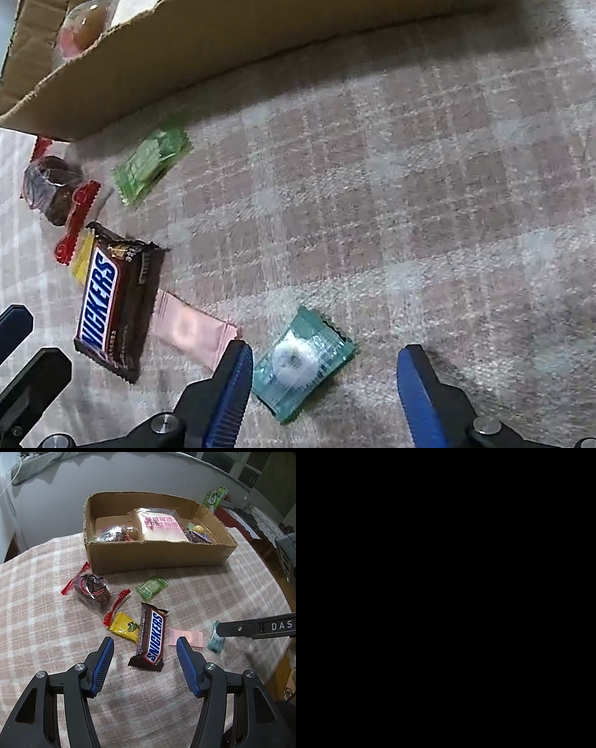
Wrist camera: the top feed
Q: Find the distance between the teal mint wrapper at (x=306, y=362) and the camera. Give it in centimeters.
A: 13.4 centimeters.
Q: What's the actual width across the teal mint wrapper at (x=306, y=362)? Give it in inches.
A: 0.9 inches.
